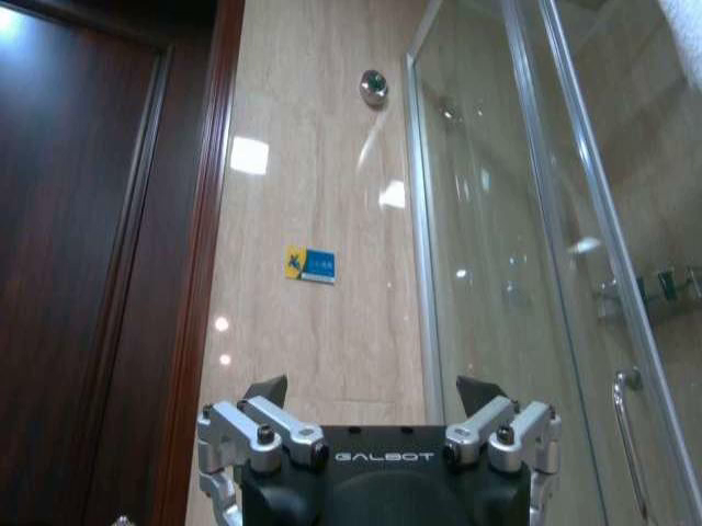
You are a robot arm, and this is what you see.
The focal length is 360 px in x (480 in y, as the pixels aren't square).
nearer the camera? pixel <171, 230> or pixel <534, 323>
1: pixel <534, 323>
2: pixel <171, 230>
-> 1
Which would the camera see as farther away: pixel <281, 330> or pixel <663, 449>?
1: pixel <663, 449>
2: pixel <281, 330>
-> 2
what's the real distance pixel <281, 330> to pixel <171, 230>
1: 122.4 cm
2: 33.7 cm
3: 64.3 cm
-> 2
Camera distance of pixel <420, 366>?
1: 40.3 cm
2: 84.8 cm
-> 2
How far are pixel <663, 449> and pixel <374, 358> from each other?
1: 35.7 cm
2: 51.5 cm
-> 2
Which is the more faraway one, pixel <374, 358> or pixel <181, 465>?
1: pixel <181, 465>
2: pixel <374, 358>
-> 2
